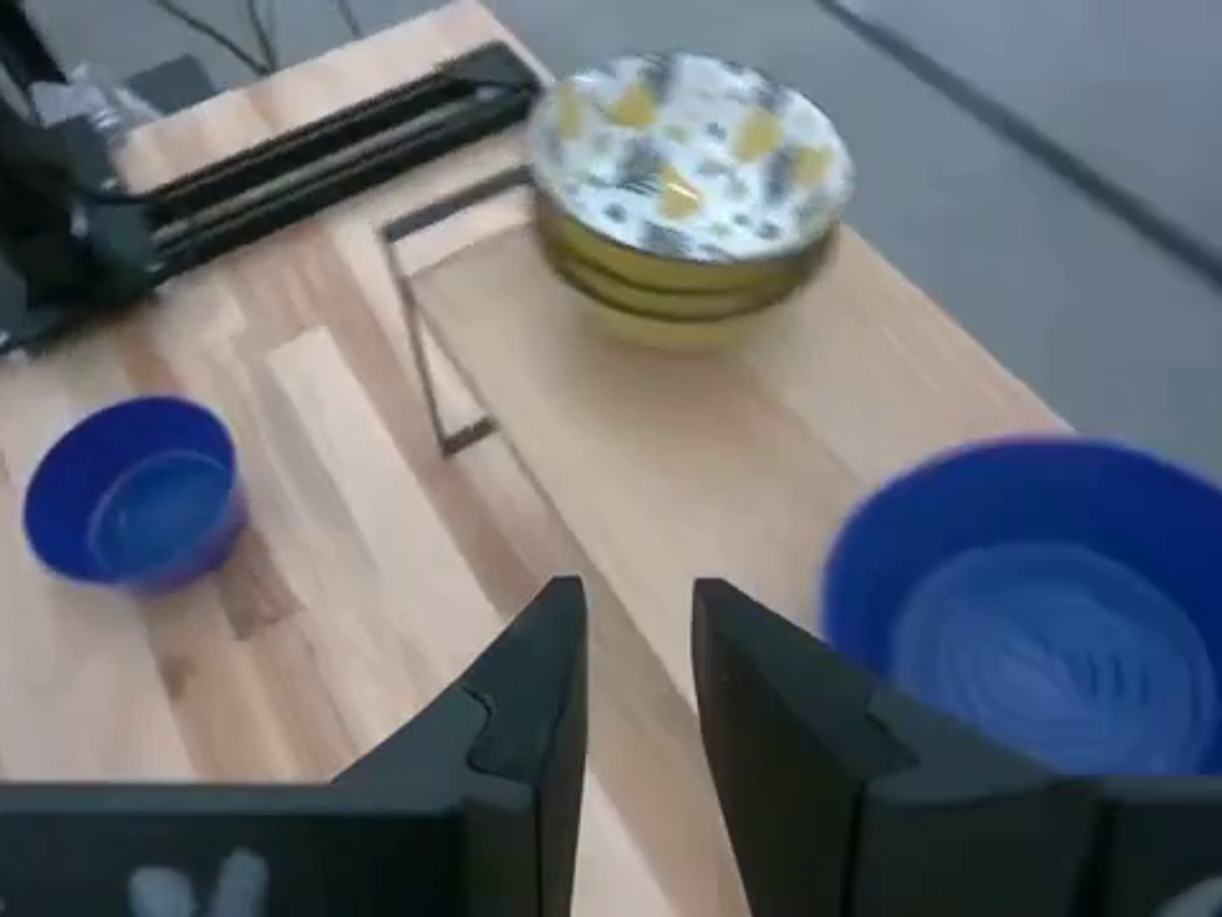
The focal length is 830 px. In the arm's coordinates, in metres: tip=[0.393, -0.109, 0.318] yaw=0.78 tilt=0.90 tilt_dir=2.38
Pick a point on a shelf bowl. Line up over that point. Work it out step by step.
Shelf bowl: at (1065, 612)
Spot straight below the gripper: (606, 859)
Gap right in the picture ≈ 0.148 m
Gap up in the picture ≈ 0.056 m
Picture right, in the arm's axes = (cos(yaw), sin(yaw)) = (cos(0.78), sin(0.78)) = (0.711, 0.703)
Picture up, in the arm's axes = (-sin(yaw), cos(yaw)) = (-0.703, 0.711)
Move = gap right × picture right + gap up × picture up = 0.148 × (0.711, 0.703) + 0.056 × (-0.703, 0.711) = (0.066, 0.144) m
Target = tip + move = (0.393, -0.109) + (0.066, 0.144) = (0.459, 0.035) m
Length of the move = √(0.066² + 0.144²) = 0.158 m
Lined up to begin with (within 0.02 m)? 0.158 ≥ 0.02, so no
